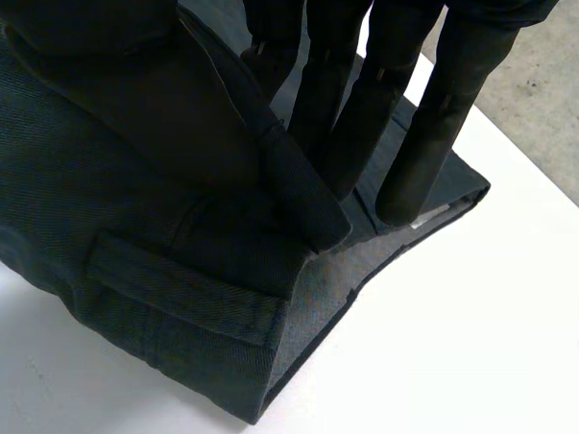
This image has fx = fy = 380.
- Relative to the camera, is the spot at 560,296 farther off than the spot at 516,362? (Y/N)
- Y
- The spot at 566,301 and the spot at 554,165: which of them is farther from the lens?
- The spot at 554,165
- The spot at 553,106 — depth (mm)?
- 585 mm
- Of the spot at 575,102 and the spot at 532,307, which is a longer way from the camera?
- The spot at 575,102
- what is distance between the spot at 516,362 and the spot at 553,106
Use mm.
- 502 mm
